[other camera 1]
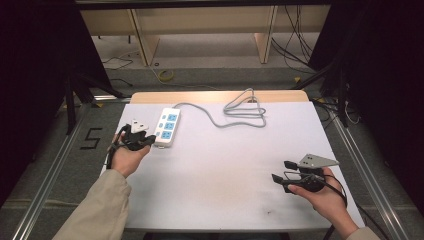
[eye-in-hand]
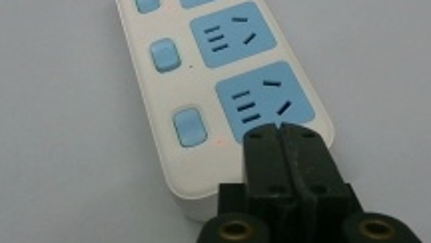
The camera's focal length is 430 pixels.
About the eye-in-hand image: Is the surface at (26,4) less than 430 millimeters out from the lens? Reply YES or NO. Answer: YES
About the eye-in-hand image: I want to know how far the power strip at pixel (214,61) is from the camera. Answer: approx. 197 millimeters
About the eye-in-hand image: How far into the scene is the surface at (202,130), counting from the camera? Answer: approx. 178 millimeters
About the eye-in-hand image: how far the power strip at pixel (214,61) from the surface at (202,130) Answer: approx. 37 millimeters
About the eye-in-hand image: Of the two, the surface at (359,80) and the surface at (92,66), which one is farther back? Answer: the surface at (92,66)
